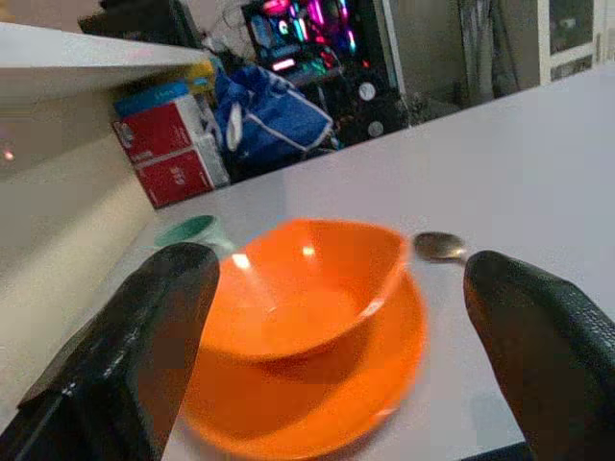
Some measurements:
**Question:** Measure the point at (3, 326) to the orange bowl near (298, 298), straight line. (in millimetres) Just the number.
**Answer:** 346

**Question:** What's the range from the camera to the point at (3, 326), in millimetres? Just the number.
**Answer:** 434

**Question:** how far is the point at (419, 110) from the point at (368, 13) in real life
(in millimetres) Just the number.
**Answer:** 365

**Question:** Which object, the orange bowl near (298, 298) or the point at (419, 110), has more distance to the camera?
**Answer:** point at (419, 110)

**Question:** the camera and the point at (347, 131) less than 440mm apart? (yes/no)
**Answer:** No

